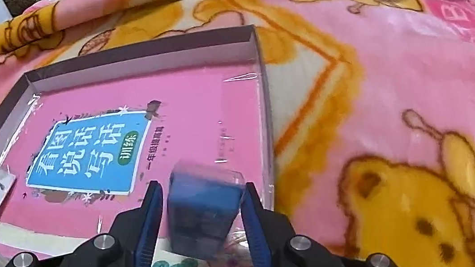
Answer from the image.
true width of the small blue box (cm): 3
